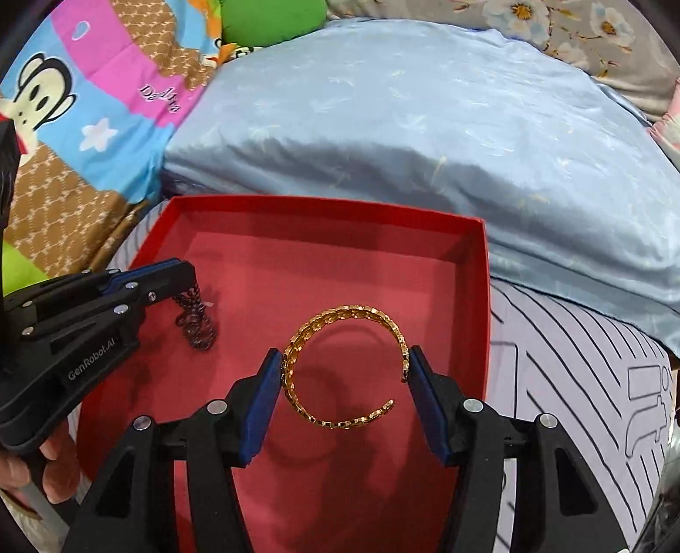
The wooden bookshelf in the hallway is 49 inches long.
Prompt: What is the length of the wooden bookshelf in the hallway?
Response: 49 inches

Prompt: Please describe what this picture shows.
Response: A gripper holds an open, ring-shaped piece of jewellery above a shallow container on a bed, while a second gripper at the left holds a dark beaded item.

Prompt: what is distance of point x=162, y=184 to the camera
(in centimetres)
Response: 32.6

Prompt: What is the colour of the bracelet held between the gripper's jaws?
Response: Gold

Prompt: What distance is point x=372, y=423 from the camera at (centimetres)?
Response: 13.8

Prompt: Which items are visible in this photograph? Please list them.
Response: Box, bracelet, dark beaded item, grippers, fingers, bedding

Prompt: Check which of the red box @ x=474, y=300 and point x=137, y=242 is farther from the camera.
Response: point x=137, y=242

Prompt: Point x=395, y=476 closer than 20 centimeters to the lens? Answer yes or no.
Response: yes

